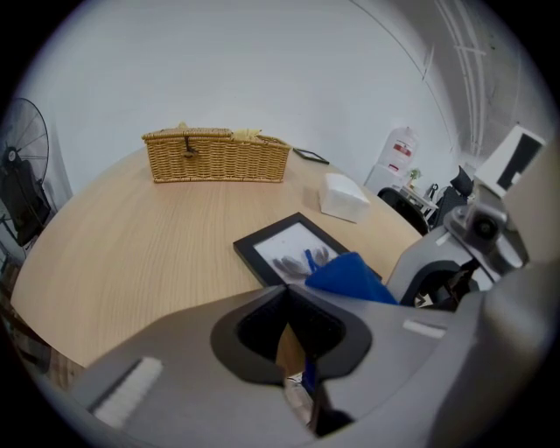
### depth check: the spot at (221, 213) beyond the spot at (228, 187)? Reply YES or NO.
NO

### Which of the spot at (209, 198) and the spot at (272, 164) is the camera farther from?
the spot at (272, 164)

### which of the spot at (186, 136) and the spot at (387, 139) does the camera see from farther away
the spot at (387, 139)

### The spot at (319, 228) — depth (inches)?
7.6 inches

